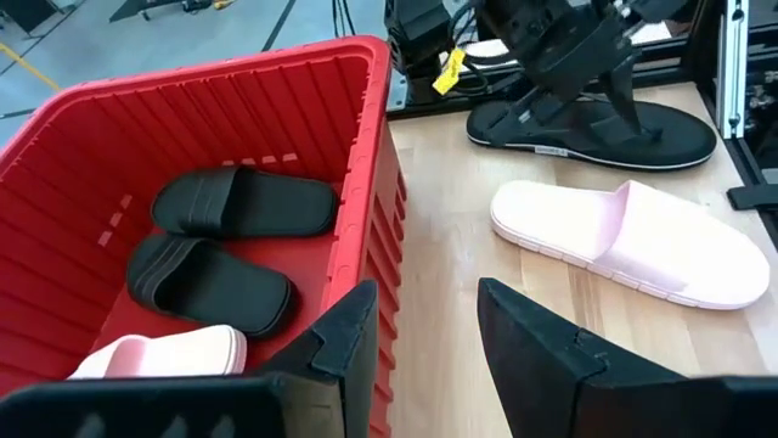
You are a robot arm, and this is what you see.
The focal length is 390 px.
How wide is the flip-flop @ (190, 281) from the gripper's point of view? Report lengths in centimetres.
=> Roughly 9.2 centimetres.
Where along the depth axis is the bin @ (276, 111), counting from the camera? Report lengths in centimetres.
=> 47.4 centimetres from the camera.
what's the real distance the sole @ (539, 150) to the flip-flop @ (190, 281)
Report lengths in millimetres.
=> Roughly 471 millimetres in a straight line.
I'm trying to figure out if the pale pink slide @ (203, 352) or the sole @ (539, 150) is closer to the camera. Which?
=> Should be the pale pink slide.
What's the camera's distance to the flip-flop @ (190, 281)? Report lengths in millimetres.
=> About 479 millimetres.
